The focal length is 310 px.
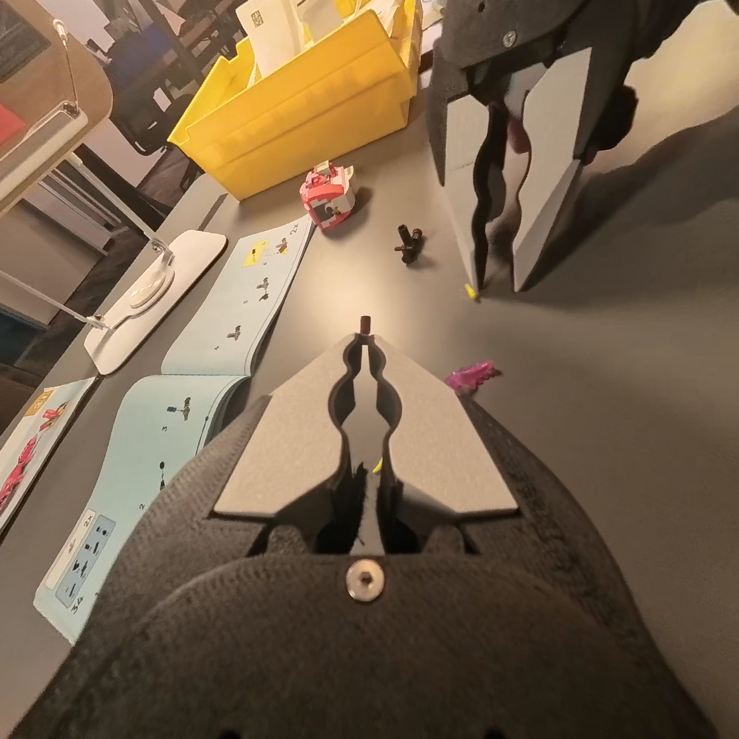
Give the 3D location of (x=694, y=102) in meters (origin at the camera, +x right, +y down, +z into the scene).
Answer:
(0.208, -0.171, 0.199)

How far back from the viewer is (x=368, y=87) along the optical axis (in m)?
0.314

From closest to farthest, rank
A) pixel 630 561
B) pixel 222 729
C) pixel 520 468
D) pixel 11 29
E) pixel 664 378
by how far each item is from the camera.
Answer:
pixel 222 729
pixel 520 468
pixel 630 561
pixel 664 378
pixel 11 29

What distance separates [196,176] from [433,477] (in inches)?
146.56

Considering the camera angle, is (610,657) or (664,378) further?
(664,378)

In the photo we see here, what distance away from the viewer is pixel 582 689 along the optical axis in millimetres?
40

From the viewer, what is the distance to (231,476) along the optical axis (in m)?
0.071

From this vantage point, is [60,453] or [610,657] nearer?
[610,657]

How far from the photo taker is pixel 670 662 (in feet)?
0.321

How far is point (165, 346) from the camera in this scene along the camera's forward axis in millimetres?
341

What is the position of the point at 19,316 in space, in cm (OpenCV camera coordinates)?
(-314.8, -47.3, 279.1)

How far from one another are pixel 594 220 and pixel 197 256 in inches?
17.26

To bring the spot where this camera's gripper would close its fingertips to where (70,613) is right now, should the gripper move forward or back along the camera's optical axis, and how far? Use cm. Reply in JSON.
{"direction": "forward", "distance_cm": 5.8}

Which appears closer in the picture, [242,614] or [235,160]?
[242,614]

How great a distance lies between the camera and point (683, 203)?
0.557 ft

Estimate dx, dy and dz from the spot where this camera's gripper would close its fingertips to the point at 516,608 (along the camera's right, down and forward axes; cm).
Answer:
(2.2, 5.1, -10.5)

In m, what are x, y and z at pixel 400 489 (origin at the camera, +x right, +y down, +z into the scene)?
(0.007, 0.027, 0.070)

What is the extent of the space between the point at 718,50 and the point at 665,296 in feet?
0.695

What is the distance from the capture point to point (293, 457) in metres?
0.076

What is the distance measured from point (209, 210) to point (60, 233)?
3976 millimetres

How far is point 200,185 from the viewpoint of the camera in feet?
1.957

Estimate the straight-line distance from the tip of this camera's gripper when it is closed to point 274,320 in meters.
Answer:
0.154

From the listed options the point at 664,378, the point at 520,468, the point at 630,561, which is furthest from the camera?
the point at 664,378

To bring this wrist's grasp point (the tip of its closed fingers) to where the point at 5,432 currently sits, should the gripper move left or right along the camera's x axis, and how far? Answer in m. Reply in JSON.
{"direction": "left", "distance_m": 0.484}

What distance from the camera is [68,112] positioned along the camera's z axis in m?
0.310

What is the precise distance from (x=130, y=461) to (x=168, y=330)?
164mm

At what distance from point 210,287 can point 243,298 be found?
80 mm
